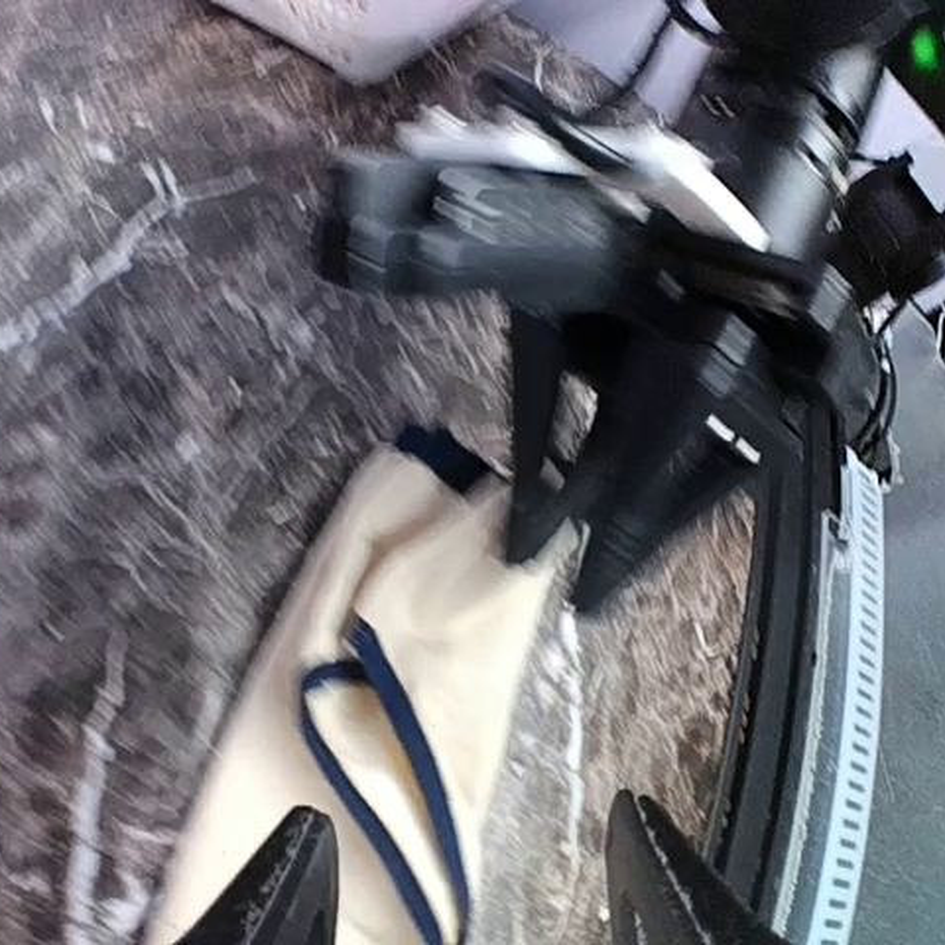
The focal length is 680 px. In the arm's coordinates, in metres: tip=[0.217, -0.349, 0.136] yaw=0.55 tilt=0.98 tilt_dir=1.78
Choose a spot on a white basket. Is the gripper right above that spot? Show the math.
White basket: at (363, 38)
Going straight down, the gripper lands at: (297, 811)
Offset right in the picture ≈ -0.020 m (measured in the arm's xy plane; from this camera angle, the point appears right of the landing spot)
Offset up in the picture ≈ 0.363 m
Picture right, in the arm's axes = (cos(yaw), sin(yaw)) = (cos(0.55), sin(0.55)) = (0.853, 0.523)
Picture up, in the arm's axes = (-sin(yaw), cos(yaw)) = (-0.523, 0.853)
Move = offset right × picture right + offset up × picture up = -0.020 × (0.853, 0.523) + 0.363 × (-0.523, 0.853) = (-0.207, 0.299) m
New position = tip + move = (0.217, -0.349) + (-0.207, 0.299) = (0.010, -0.050) m
Distance to move = √((-0.207)² + 0.299²) = 0.364 m
Lined up (within 0.02 m)? 0.364 ≥ 0.02, so no
